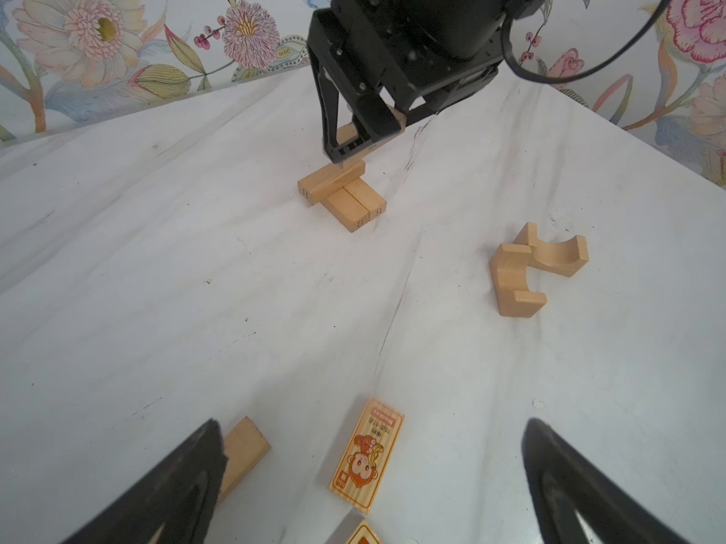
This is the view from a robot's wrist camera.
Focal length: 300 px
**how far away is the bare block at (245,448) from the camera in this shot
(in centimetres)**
Somewhere near 20.7 cm.

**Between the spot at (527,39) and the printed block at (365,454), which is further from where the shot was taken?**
The spot at (527,39) is the more distant one.

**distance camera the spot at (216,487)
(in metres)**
The camera is 0.095 m from the spot at (216,487).

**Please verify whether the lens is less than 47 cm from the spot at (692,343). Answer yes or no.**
yes

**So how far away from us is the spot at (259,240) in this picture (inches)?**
That's 12.2 in.

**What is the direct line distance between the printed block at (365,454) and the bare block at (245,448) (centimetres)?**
About 7.9 cm.

